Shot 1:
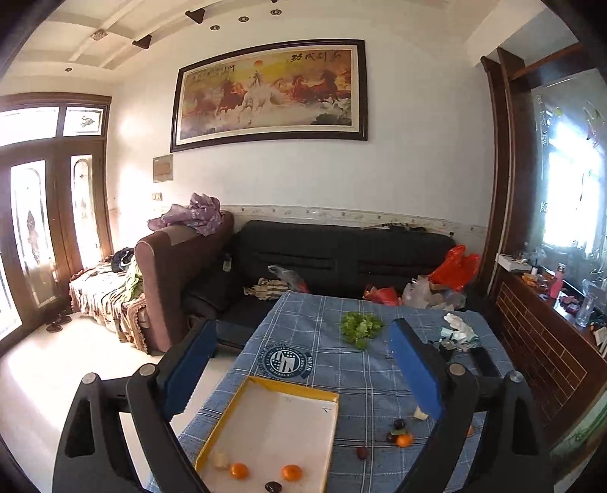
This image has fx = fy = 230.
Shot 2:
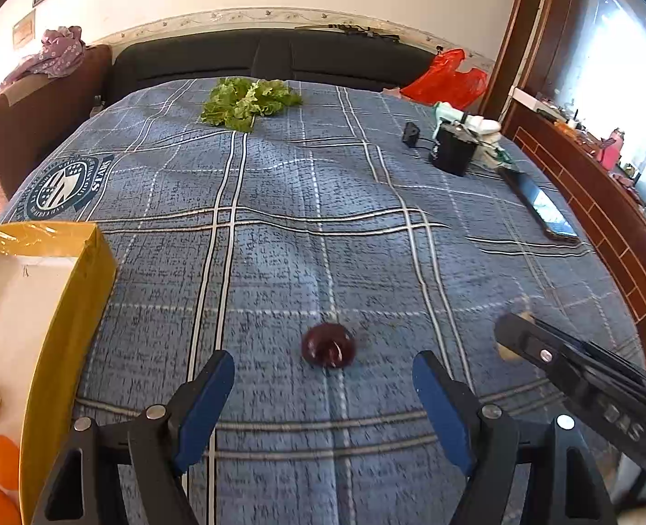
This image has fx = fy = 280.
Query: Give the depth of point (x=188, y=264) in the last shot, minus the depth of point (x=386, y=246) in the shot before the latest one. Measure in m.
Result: -1.48
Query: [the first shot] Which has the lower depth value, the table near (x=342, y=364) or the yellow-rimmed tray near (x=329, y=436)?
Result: yellow-rimmed tray
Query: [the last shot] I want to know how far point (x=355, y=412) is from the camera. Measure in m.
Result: 0.13
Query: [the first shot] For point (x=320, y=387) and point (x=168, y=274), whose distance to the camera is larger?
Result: point (x=168, y=274)
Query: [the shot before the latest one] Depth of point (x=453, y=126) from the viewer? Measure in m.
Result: 1.42
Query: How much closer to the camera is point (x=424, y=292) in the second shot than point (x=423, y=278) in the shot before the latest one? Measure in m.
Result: 1.18
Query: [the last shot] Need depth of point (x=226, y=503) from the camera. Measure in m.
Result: 0.09
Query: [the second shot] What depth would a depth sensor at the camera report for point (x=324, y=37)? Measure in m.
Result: 1.02
